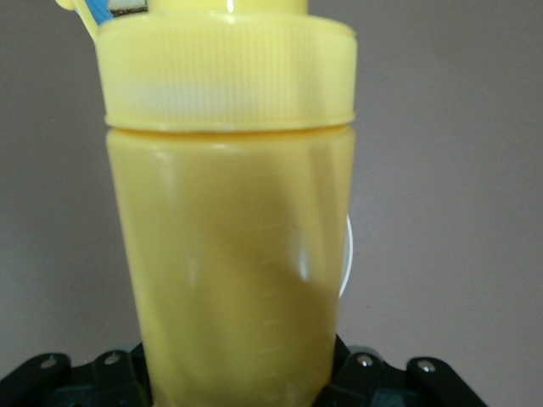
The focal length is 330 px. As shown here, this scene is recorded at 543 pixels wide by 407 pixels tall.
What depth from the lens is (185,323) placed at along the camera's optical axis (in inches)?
3.22

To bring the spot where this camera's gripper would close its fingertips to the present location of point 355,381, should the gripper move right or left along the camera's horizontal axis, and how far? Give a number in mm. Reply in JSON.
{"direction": "right", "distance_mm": 36}

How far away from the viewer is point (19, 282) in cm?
33.5

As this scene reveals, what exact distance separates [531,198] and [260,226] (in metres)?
0.337

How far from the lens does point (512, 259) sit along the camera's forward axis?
1.013 feet

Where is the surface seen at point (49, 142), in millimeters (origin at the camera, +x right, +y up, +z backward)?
(-223, 63, -324)

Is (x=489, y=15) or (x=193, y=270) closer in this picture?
(x=193, y=270)

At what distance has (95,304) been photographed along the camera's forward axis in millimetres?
332

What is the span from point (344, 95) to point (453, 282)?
0.298 meters

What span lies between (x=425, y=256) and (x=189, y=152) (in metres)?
0.300

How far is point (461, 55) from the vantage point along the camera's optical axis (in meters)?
0.299

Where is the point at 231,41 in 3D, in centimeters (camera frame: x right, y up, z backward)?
(-0.8, 3.2, -6.3)

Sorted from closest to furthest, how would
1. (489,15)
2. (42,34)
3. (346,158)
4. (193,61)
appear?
(193,61), (346,158), (489,15), (42,34)

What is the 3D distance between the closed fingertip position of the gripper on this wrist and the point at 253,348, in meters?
0.085

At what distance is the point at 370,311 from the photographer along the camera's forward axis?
1.044 ft

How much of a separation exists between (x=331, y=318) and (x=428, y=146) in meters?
0.250

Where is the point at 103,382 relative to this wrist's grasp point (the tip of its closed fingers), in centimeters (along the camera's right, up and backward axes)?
(-4.0, 0.7, 6.8)

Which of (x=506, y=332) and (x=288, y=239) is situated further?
(x=506, y=332)

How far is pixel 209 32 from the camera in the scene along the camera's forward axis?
62 mm

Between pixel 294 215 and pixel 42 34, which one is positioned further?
pixel 42 34

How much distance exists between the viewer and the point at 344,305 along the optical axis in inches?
12.57

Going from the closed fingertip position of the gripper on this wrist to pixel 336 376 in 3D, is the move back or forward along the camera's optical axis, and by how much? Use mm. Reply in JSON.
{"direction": "back", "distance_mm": 63}

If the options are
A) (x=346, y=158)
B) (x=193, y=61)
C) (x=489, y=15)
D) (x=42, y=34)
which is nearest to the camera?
(x=193, y=61)

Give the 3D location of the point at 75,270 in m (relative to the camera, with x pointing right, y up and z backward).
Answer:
(-0.202, -0.066, -0.331)

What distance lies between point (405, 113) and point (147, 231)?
28.9cm

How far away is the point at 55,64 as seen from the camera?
319mm

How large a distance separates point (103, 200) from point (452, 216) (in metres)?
0.340
